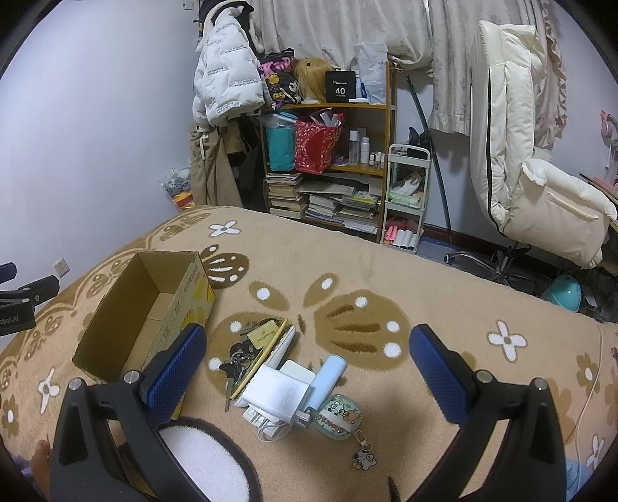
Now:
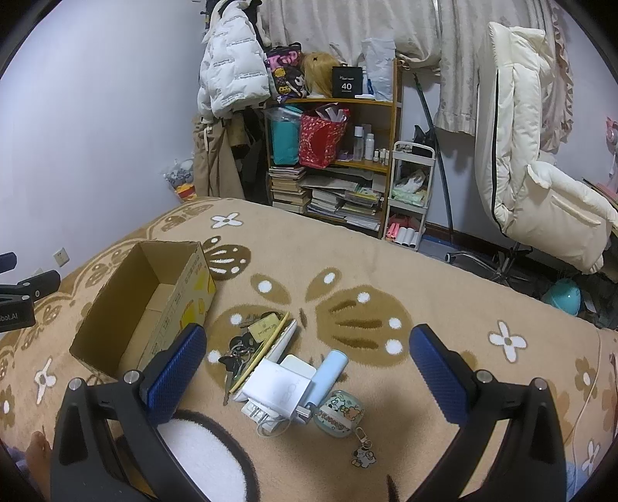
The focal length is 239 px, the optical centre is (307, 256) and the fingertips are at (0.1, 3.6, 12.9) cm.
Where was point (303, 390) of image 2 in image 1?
[302, 395]
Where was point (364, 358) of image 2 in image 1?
[363, 362]
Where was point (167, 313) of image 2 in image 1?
[167, 322]
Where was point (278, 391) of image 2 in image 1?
[277, 396]
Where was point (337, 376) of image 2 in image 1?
[336, 381]
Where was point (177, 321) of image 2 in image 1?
[177, 329]
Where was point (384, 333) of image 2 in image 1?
[383, 336]
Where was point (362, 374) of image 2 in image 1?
[361, 378]
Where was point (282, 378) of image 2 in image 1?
[281, 383]
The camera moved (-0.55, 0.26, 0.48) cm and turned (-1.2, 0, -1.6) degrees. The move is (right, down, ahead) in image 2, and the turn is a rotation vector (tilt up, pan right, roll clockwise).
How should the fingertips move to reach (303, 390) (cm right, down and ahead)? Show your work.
Match in image 1: (302, 395)
Lens distortion: too large to triangulate
Depth by eye ≈ 22.2 cm
Right of the camera ≈ -0.4 cm
Down from the camera ≈ 14.0 cm
From the fingertips = (right, down, depth) - fingertips = (-0.4, 14.0, 22.2) - (0.1, 3.6, 12.9) = (-0.5, 10.4, 9.3) cm
Would closing now pinch that exact spot? no
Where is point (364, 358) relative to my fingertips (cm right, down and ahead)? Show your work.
Match in image 1: (363, 362)
Lens distortion: small
With the camera's turn undone = (363, 362) rotated by (1.2, 0, 1.6) degrees = (360, 358)
Shift in x = 360 - 364 = -4 px, too small to triangulate
Depth by eye ≈ 30.8 cm
Right of the camera ≈ 8.0 cm
Down from the camera ≈ 14.4 cm
From the fingertips = (right, down, depth) - fingertips = (8.0, 14.4, 30.8) - (0.1, 3.6, 12.9) = (7.9, 10.8, 17.9) cm
Would closing now pinch that exact spot? no
